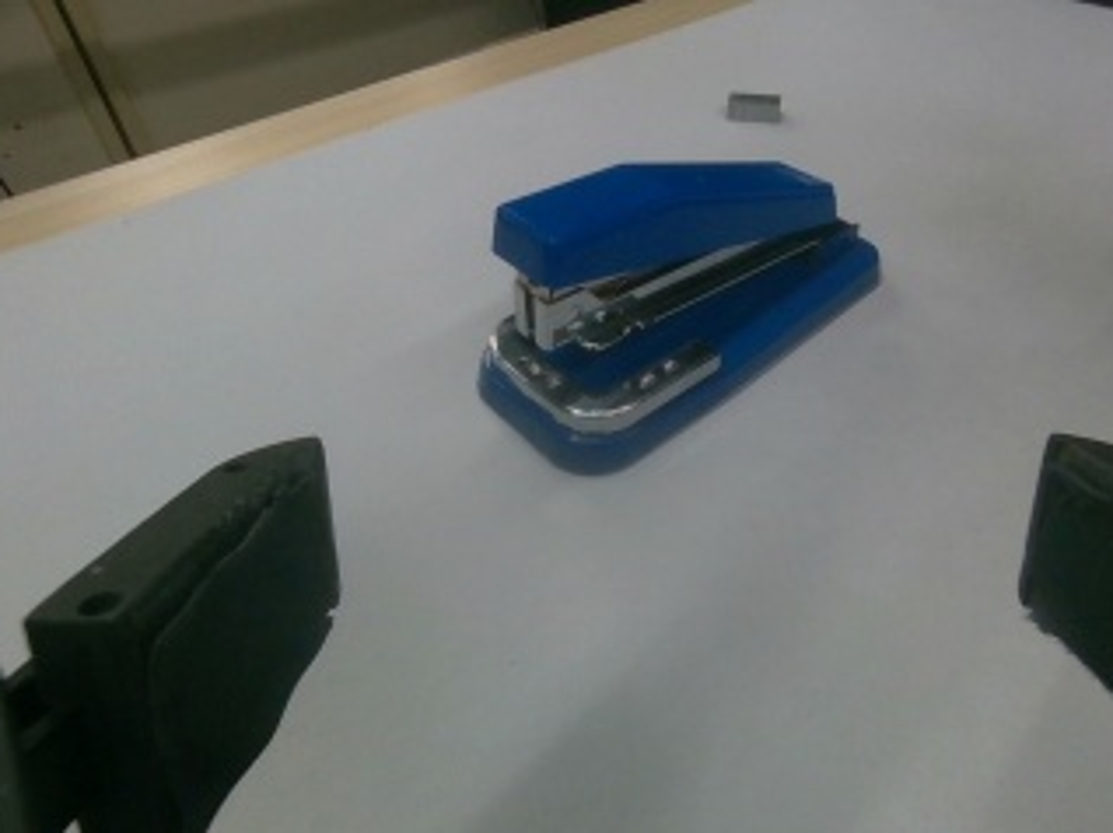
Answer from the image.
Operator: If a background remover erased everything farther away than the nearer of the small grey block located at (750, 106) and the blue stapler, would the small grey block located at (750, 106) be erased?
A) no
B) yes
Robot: B)
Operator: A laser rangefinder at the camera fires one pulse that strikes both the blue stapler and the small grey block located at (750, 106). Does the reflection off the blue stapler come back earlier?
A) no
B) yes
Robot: B)
